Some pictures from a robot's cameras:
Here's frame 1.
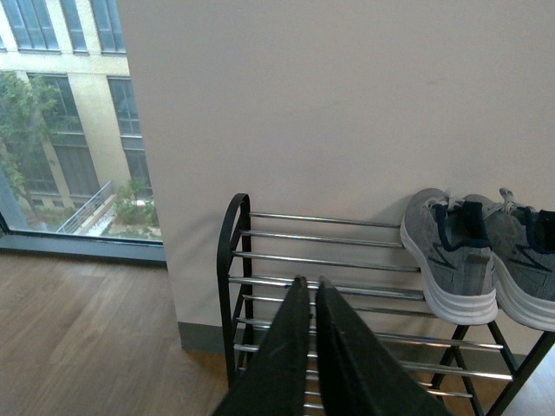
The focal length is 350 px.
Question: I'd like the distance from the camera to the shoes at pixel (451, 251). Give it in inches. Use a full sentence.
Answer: From the lens, the shoes at pixel (451, 251) are about 15.4in away.

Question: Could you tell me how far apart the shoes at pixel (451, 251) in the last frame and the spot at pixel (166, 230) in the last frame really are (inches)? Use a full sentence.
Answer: The real-world distance between the shoes at pixel (451, 251) in the last frame and the spot at pixel (166, 230) in the last frame is approximately 20.4in.

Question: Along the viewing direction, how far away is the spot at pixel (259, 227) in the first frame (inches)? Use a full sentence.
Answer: The distance between the camera and the spot at pixel (259, 227) in the first frame comes out to 25.5in.

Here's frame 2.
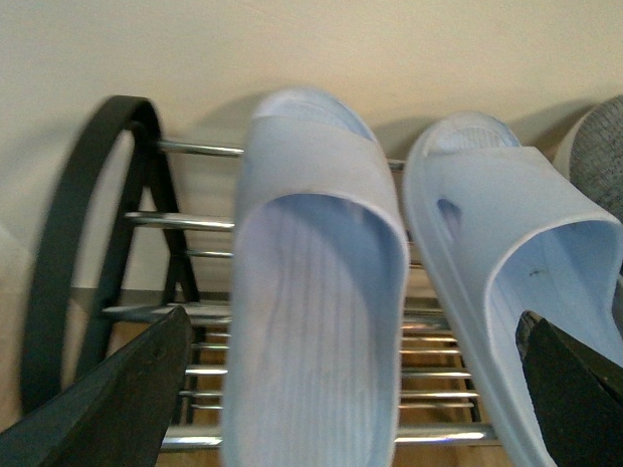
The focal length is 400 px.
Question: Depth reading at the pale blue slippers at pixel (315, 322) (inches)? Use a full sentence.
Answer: The z-distance from the camera to the pale blue slippers at pixel (315, 322) is 8.1in.

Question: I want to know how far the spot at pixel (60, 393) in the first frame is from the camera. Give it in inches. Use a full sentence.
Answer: From the lens, the spot at pixel (60, 393) in the first frame is about 33.1in away.

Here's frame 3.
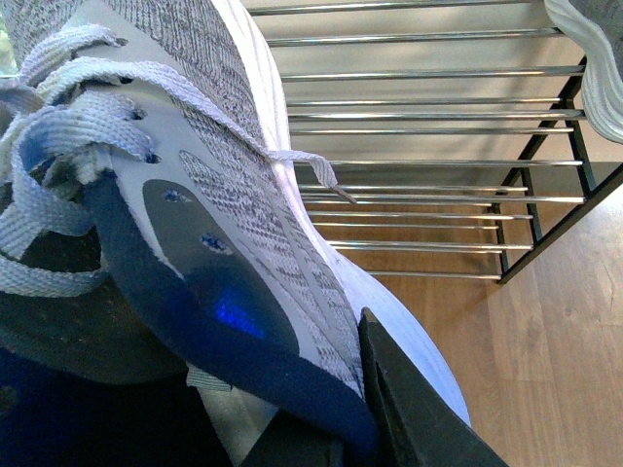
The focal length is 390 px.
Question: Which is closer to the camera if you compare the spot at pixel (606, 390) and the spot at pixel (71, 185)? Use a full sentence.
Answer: In this photo, of the spot at pixel (606, 390) and the spot at pixel (71, 185), the one closer to the camera is the spot at pixel (71, 185).

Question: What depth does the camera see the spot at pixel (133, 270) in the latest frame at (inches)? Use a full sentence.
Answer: The scene depth at the spot at pixel (133, 270) in the latest frame is 2.4in.

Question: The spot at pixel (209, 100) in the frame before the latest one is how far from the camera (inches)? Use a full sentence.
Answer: Judging by eye, the spot at pixel (209, 100) in the frame before the latest one is 10.9in from the camera.

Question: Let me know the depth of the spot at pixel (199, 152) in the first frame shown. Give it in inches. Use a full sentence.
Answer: Relative to the camera, the spot at pixel (199, 152) in the first frame shown sits at a depth of 23.5in.

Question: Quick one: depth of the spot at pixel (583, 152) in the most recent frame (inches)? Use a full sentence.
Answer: The spot at pixel (583, 152) in the most recent frame appears at a camera distance of 18.4in.

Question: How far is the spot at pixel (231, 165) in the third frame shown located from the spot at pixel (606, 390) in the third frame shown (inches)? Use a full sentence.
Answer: A straight line from the spot at pixel (231, 165) in the third frame shown to the spot at pixel (606, 390) in the third frame shown would be 32.7in long.

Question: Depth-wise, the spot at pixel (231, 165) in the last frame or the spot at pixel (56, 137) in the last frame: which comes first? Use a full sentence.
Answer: Comparing the spot at pixel (231, 165) in the last frame with the spot at pixel (56, 137) in the last frame, the nearer to the camera is the spot at pixel (56, 137) in the last frame.

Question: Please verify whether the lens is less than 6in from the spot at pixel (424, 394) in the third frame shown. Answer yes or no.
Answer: Yes

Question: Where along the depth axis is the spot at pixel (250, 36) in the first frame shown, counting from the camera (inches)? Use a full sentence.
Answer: Measured from the camera, the spot at pixel (250, 36) in the first frame shown is 19.4in away.

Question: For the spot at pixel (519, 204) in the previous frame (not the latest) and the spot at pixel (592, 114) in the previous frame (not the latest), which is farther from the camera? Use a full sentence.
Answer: Of the spot at pixel (519, 204) in the previous frame (not the latest) and the spot at pixel (592, 114) in the previous frame (not the latest), the more distant from the viewpoint is the spot at pixel (592, 114) in the previous frame (not the latest).

